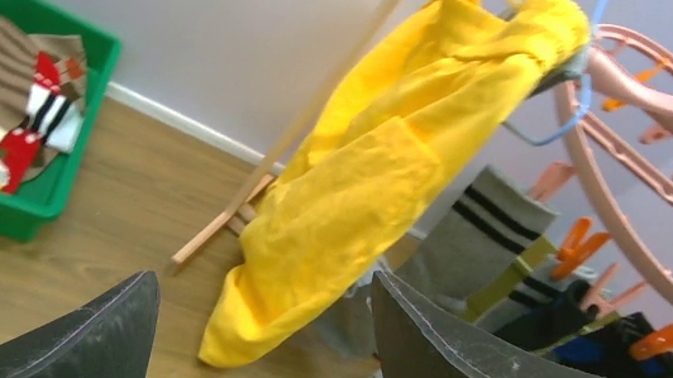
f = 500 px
Would the gripper have to move left or right to meet the striped sock at (493, 221)?
(A) right
(B) left

(A)

does the orange clip at (663, 341) fall within 22 centimetres of gripper tips
(A) No
(B) Yes

(A)

So how far away from us is the striped sock at (493, 221) in this picture?
(A) 41 centimetres
(B) 9 centimetres
(C) 25 centimetres
(D) 15 centimetres

(A)

